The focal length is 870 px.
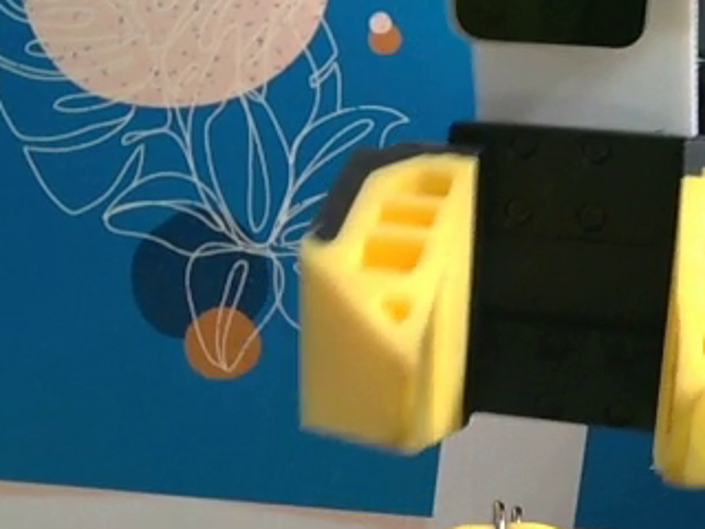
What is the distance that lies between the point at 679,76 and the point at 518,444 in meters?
0.59

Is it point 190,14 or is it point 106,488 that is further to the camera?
point 106,488

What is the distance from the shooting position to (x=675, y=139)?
0.569ft

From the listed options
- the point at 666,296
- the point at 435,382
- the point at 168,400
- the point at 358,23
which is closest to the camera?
the point at 435,382

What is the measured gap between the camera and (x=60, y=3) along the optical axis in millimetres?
710

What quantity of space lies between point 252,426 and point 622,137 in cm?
60.5

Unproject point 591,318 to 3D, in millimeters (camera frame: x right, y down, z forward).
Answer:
(53, 12, 189)

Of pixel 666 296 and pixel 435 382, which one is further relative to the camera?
pixel 666 296

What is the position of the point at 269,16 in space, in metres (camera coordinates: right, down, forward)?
(-0.064, -0.196, 0.699)

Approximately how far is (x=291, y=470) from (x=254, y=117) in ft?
0.96

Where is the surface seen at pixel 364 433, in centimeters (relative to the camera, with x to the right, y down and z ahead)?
(0.2, 2.5, 13.2)

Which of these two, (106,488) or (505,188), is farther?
(106,488)

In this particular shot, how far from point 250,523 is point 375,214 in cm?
64.4

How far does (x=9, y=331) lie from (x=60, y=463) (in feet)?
0.38

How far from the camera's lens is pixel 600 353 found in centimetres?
18.8

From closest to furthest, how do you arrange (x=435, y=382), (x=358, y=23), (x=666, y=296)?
(x=435, y=382)
(x=666, y=296)
(x=358, y=23)

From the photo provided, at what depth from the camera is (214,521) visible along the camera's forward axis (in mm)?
754

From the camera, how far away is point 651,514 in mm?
731

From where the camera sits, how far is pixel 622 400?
7.42 inches

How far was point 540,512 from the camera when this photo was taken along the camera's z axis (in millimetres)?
738

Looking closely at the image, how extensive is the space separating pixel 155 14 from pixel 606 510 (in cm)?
55.5

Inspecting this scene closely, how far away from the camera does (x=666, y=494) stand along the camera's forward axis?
72.8cm

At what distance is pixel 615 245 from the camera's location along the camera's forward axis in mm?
183
